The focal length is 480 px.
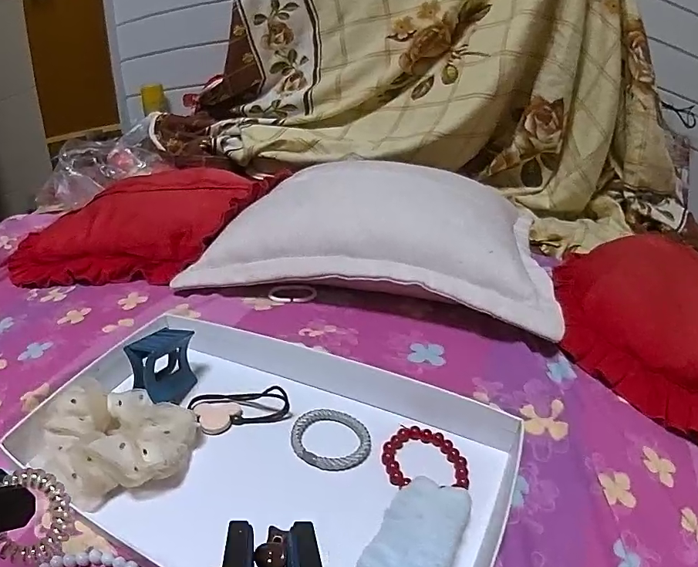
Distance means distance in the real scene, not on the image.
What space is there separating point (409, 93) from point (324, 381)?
2.502 feet

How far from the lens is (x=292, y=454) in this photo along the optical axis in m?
0.318

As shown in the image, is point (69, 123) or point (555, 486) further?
point (69, 123)

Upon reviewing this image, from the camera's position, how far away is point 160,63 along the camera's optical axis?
118.9cm

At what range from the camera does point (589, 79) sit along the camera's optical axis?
2.764 ft

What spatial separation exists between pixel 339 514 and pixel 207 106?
1.045 metres

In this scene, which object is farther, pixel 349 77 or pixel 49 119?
pixel 49 119

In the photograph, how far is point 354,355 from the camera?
1.438 feet

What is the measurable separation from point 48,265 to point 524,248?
0.648 m

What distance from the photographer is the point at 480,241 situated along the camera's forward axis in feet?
1.597

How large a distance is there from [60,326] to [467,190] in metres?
0.518

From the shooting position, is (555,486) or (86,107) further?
(86,107)

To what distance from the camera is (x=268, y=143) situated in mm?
927

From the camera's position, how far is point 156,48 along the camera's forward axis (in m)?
1.173

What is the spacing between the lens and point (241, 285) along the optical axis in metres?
0.522

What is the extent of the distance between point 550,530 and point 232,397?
10.25 inches

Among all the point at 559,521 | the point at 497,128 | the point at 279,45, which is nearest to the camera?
the point at 559,521

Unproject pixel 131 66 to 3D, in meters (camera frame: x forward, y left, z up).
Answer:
(1.206, 0.582, 0.684)

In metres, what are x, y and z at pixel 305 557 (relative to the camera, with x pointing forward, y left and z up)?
(0.090, 0.008, -0.059)

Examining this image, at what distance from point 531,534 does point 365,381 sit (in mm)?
172

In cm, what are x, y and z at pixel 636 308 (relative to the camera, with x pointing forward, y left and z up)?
(44.5, -30.8, -0.4)

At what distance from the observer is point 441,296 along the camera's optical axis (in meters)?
0.487

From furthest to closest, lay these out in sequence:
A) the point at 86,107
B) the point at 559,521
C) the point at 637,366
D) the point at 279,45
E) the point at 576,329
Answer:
1. the point at 86,107
2. the point at 279,45
3. the point at 576,329
4. the point at 637,366
5. the point at 559,521
